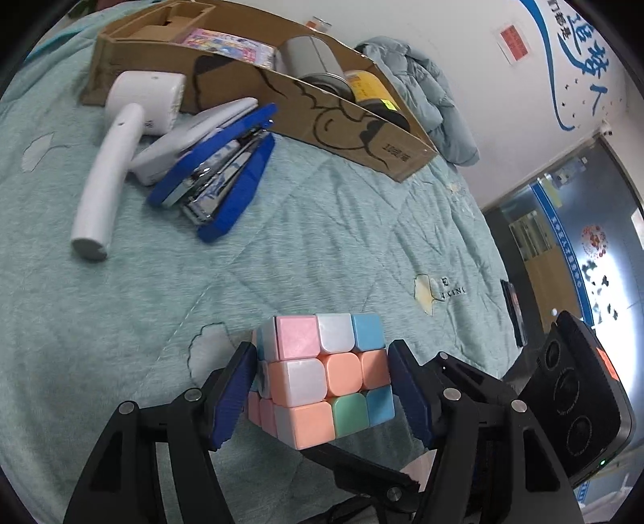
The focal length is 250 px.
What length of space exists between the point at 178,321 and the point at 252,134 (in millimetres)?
164

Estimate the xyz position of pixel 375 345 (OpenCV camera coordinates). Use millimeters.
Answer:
(26, 31, 113)

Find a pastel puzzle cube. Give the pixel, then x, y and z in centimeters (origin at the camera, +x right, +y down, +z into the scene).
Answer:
(322, 379), at (0.0, 4.0, 9.5)

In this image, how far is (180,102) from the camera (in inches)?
6.69

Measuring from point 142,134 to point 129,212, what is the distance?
0.270ft

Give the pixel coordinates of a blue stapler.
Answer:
(219, 169)

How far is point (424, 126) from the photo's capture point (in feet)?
2.018

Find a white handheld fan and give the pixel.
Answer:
(120,153)

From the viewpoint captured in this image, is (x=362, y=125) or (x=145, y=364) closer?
(x=145, y=364)

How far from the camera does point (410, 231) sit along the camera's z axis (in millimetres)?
324

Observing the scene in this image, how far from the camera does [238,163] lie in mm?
178

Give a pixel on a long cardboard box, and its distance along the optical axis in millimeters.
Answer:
[322,117], 242 millimeters

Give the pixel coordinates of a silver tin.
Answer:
[312,60]

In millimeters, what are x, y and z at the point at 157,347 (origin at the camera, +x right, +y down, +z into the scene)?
(-98, 40, 121)

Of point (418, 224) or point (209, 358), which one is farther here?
point (418, 224)

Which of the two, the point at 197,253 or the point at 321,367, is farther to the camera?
the point at 197,253

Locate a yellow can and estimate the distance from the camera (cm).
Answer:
(368, 91), 25.6 cm

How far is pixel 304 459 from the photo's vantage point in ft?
0.463

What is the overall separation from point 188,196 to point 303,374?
0.428 feet

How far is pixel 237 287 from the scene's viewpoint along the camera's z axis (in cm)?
16.7

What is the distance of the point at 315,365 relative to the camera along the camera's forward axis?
0.312 feet

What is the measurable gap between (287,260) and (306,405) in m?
0.131

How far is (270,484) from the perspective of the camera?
0.120 meters
